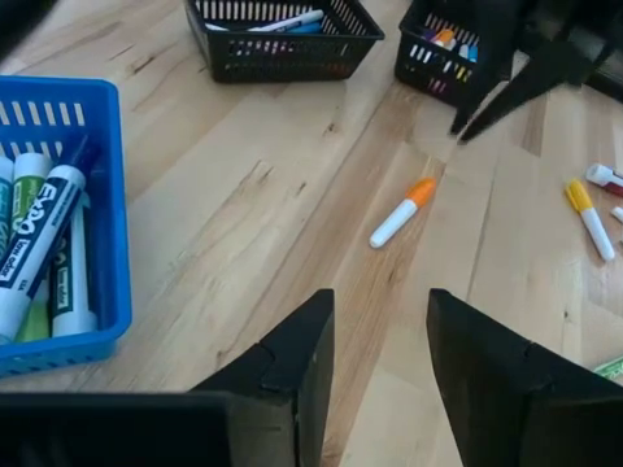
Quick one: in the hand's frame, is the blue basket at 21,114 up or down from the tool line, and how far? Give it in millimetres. It's 41 millimetres up.
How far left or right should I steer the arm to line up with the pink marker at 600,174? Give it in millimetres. It comes to 236 millimetres to the right.
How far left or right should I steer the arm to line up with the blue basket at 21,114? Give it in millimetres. It comes to 187 millimetres to the left.
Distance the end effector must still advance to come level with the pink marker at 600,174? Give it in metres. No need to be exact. I'd say 0.31 metres.
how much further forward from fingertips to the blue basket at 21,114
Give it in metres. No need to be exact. The blue basket at 21,114: 0.14 metres.
